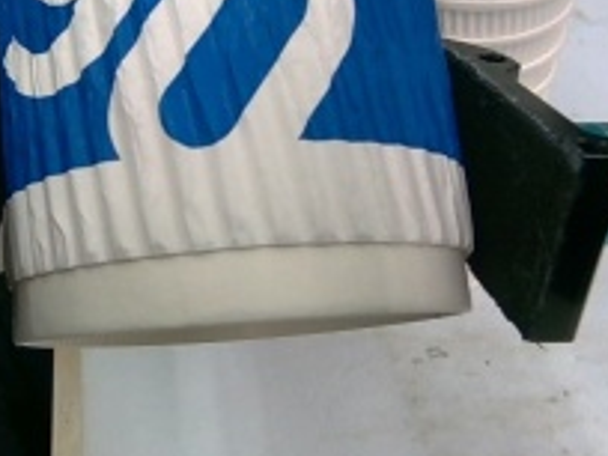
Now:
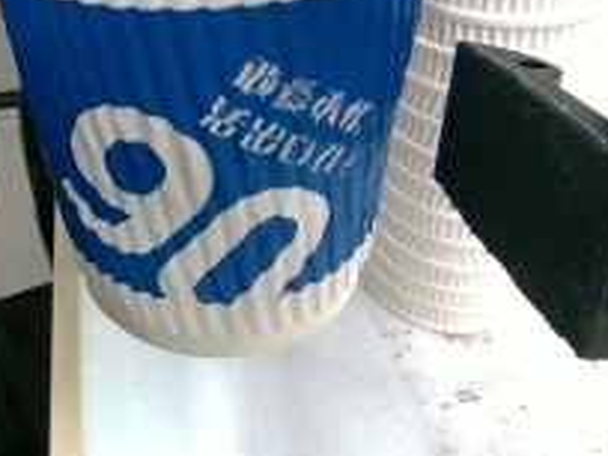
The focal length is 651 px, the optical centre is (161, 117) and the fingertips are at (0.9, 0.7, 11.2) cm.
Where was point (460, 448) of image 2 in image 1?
[428, 398]
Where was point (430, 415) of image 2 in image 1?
[402, 369]
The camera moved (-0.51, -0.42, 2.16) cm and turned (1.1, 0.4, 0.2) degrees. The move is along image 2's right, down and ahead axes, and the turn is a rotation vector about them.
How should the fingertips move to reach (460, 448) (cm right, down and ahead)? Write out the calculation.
In image 1: (428, 398)
Lens distortion: small
Corrected for the turn = (428, 398) rotated by (-1.1, -0.4, -0.2) degrees = (426, 411)
Shift in y = 411 − 448 = -37 px
Pixels from centre = 411 − 117 = 294 px
Depth = (focal length × move down − pixels from centre × move ahead) / shift = (651 × (-0.42) − 294 × 2.16) / (-37) = (-273.42 − 635.04) / (-37) = -908.46 / (-37) = 24.6 cm
Right of the camera ≈ 11.4 cm
Down from the camera ≈ 12.7 cm
From the fingertips = (right, down, depth) − fingertips = (11.4, 12.7, 24.6) − (0.9, 0.7, 11.2) = (10.5, 12.0, 13.4) cm
Between the fingers? no
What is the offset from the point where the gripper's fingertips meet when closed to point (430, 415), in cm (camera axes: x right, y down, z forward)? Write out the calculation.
In image 1: (402, 369)
Lens distortion: small
Corrected for the turn = (402, 369) rotated by (-1.1, -0.4, -0.2) degrees = (400, 382)
Shift in y = 382 − 415 = -33 px
Pixels from centre = 382 − 117 = 265 px
Depth = (focal length × move down − pixels from centre × move ahead) / shift = (651 × (-0.42) − 265 × 2.16) / (-33) = (-273.42 − 572.4) / (-33) = -845.82 / (-33) = 25.6 cm
Right of the camera = (x − centre x) × depth / focal length = (430 − 161) × 25.6 / 651 = 10.6 cm
Down from the camera = (y − centre y) × depth / focal length = (415 − 117) × 25.6 / 651 = 11.7 cm
From the fingertips = (right, down, depth) − fingertips = (10.6, 11.7, 25.6) − (0.9, 0.7, 11.2) = (9.7, 11.0, 14.4) cm
Between the fingers? no
